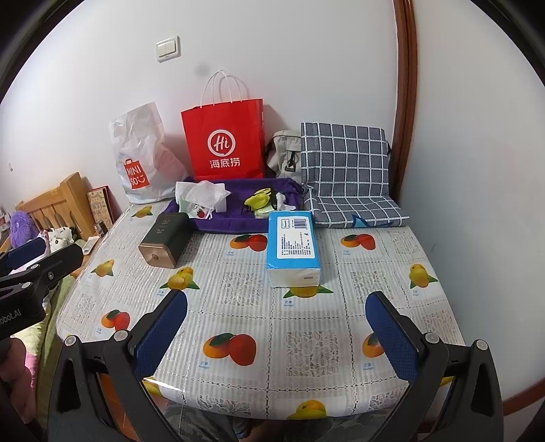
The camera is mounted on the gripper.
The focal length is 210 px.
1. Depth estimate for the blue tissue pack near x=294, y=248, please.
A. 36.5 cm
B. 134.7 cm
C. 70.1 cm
A
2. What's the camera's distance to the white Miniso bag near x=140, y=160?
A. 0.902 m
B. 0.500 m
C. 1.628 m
B
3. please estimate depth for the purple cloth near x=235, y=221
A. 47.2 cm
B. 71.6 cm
A
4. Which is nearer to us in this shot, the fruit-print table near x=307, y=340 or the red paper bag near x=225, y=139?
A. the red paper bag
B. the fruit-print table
B
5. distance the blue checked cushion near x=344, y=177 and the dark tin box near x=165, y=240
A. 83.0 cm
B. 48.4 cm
B
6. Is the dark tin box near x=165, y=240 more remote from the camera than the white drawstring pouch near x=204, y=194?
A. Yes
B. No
B
